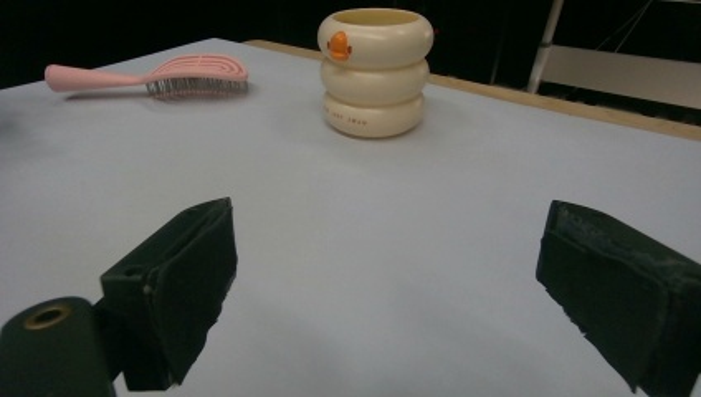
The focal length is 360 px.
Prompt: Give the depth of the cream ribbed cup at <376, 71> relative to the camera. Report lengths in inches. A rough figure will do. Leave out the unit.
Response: 12

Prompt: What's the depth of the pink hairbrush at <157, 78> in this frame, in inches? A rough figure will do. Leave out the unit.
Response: 16

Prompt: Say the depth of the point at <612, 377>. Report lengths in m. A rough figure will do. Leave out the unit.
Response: 0.16

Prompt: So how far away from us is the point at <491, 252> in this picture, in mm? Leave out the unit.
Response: 224

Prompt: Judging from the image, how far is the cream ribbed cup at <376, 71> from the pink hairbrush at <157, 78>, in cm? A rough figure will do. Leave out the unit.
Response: 27

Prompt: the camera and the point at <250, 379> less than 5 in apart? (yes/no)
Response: no

